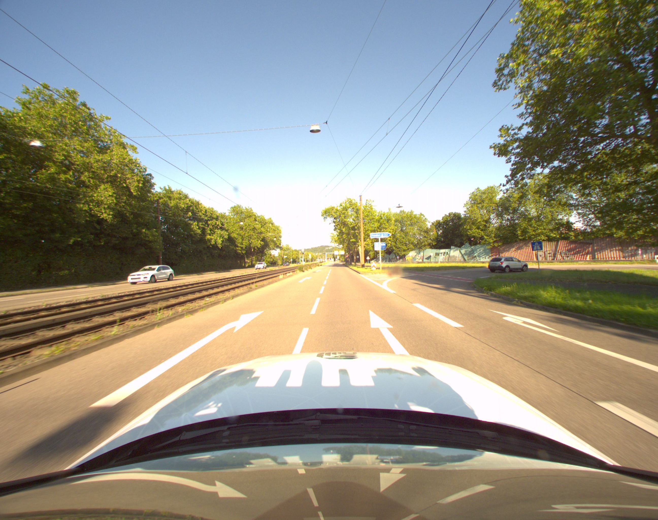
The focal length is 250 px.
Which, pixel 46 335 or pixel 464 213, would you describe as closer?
pixel 46 335

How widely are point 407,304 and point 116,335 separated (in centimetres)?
786

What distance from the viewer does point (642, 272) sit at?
22.6m

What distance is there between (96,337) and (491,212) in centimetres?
6762

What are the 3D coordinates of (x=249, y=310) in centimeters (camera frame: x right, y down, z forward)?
(-262, 162, 771)

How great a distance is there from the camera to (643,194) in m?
12.8

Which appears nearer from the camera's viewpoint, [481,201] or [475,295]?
[475,295]

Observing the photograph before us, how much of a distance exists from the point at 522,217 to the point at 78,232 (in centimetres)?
6927

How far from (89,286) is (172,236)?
2309 centimetres

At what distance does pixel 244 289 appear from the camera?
1335 centimetres

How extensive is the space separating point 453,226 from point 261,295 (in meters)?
70.4

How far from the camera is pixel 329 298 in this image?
393 inches

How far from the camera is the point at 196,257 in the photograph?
47705 millimetres

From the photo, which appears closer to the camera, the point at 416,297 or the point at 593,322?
the point at 593,322

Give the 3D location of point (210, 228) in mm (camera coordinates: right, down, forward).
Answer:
(-25780, -6187, 51631)

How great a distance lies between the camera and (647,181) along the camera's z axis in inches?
490

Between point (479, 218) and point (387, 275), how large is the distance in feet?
144

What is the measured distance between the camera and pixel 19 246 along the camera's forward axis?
2020 cm

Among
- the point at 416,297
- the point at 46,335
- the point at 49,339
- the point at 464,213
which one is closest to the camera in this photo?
the point at 49,339

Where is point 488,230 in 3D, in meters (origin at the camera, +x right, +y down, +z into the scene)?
(36.12, -6.47, 57.56)

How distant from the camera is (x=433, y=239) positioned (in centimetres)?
7615

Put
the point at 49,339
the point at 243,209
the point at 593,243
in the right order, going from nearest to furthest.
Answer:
the point at 49,339, the point at 593,243, the point at 243,209

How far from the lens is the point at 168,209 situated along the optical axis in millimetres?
44724
